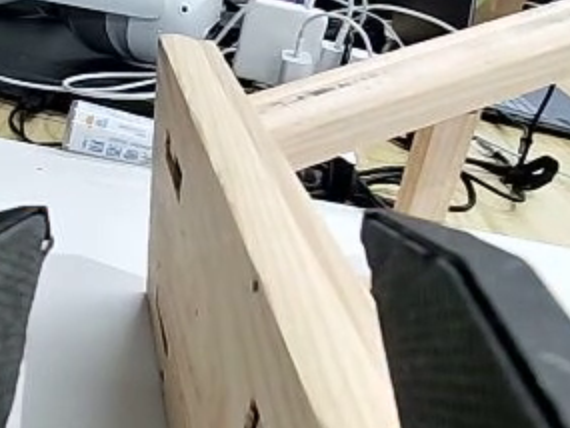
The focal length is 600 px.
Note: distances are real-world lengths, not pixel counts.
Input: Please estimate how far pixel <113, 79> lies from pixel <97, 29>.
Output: Best guess: 51 millimetres.
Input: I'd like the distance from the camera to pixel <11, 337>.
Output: 80 millimetres, roughly.
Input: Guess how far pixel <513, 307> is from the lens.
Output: Depth: 66 millimetres.
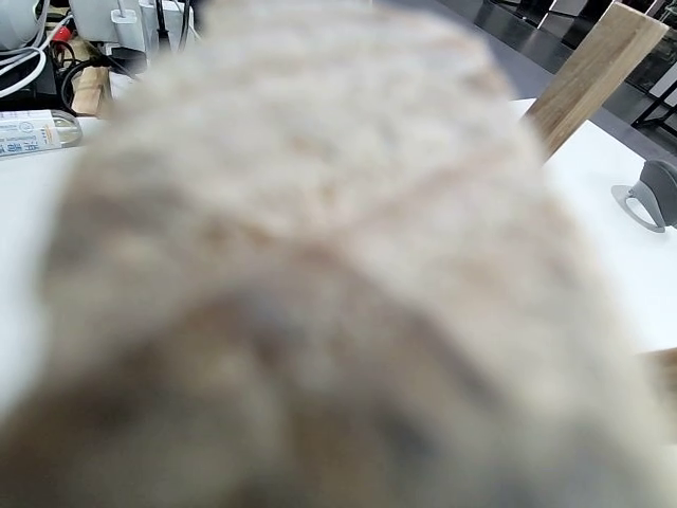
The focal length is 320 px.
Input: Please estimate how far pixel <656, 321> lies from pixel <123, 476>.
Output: Best guess: 523 millimetres.
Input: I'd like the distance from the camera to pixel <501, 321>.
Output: 75 millimetres, roughly.
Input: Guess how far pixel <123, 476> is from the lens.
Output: Depth: 42 millimetres.
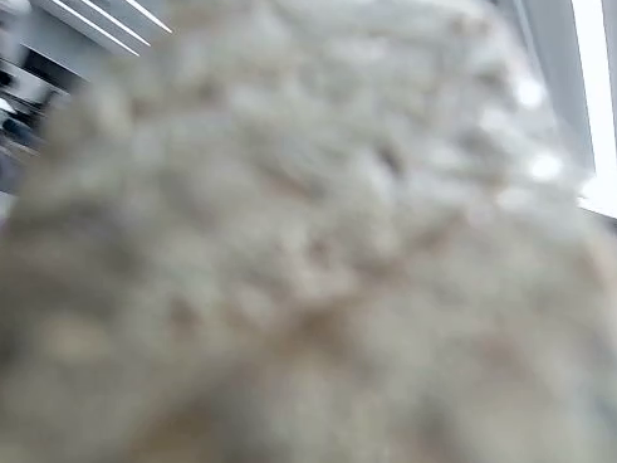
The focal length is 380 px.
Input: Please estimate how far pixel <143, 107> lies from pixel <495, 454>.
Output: Best guess: 70 millimetres.
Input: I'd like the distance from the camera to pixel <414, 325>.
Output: 58 millimetres, roughly.
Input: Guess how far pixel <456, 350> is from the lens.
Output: Depth: 58 millimetres.
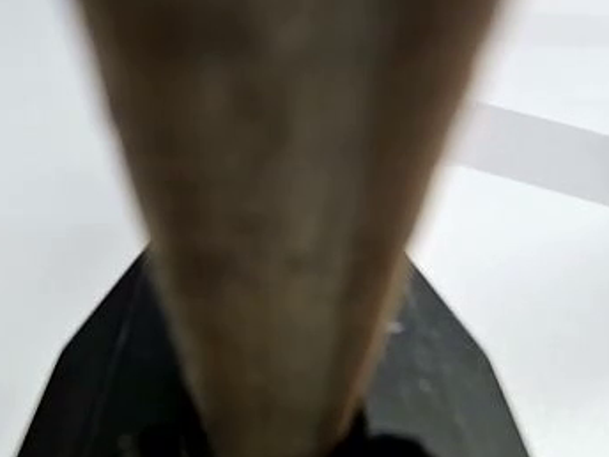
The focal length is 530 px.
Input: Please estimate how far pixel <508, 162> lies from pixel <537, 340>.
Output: Best guess: 76 millimetres.
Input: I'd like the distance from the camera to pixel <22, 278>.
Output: 140 millimetres, roughly.
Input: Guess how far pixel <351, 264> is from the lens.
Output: Depth: 45 millimetres.
